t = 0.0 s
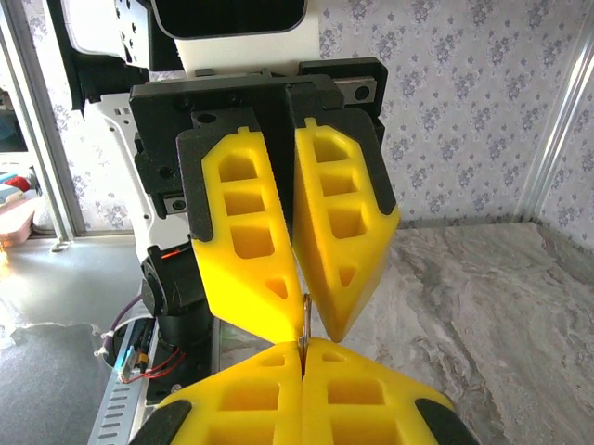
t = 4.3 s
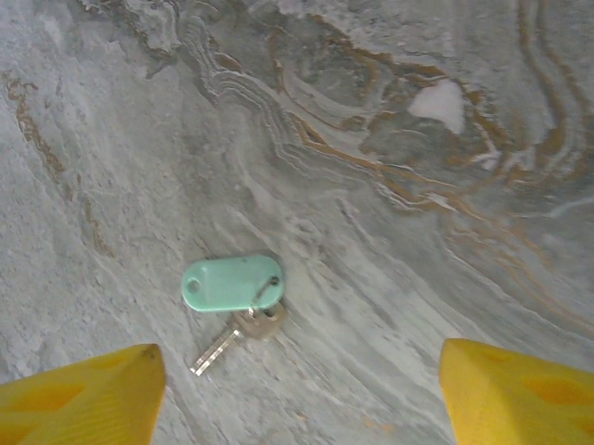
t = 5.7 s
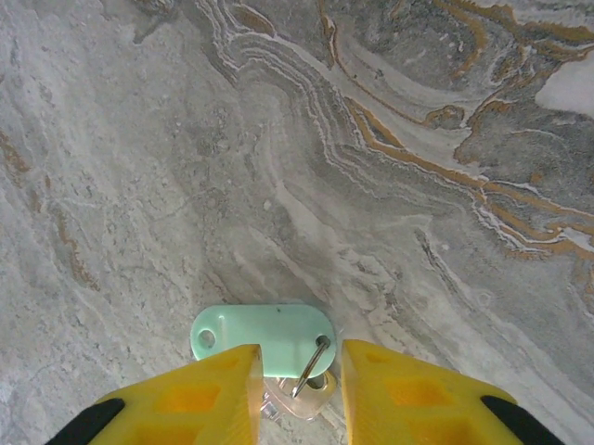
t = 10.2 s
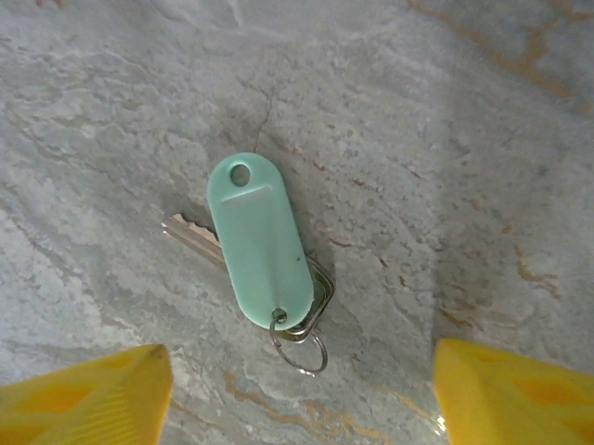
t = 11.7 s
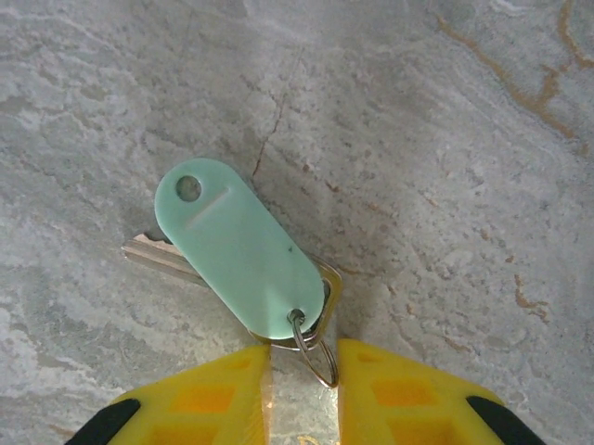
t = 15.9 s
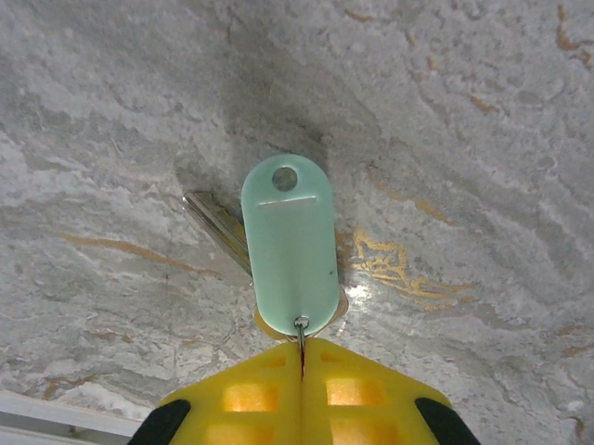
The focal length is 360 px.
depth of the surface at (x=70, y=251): 10cm.
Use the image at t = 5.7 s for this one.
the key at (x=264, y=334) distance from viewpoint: 11cm.
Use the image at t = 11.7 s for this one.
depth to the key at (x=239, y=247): 8cm.
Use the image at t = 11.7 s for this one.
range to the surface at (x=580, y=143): 9cm.
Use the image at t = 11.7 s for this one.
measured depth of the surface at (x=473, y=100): 8cm.
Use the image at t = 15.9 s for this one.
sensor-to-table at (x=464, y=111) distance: 8cm.
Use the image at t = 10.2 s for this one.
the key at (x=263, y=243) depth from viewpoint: 10cm.
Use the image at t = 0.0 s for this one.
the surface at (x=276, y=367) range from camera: 8cm.
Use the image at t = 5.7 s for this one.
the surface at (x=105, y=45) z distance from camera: 13cm.
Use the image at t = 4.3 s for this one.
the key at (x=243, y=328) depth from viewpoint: 16cm.
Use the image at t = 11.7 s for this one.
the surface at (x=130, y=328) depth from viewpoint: 9cm.
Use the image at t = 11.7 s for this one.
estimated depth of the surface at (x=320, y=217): 9cm.
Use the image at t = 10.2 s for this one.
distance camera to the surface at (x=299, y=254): 10cm.
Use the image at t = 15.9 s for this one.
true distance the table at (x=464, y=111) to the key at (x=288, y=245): 5cm.
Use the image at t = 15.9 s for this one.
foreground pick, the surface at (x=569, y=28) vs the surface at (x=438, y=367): The surface at (x=569, y=28).
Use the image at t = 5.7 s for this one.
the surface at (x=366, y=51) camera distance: 10cm.
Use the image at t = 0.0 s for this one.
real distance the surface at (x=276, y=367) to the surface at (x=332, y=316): 2cm.
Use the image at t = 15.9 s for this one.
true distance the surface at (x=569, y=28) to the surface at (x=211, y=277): 10cm.
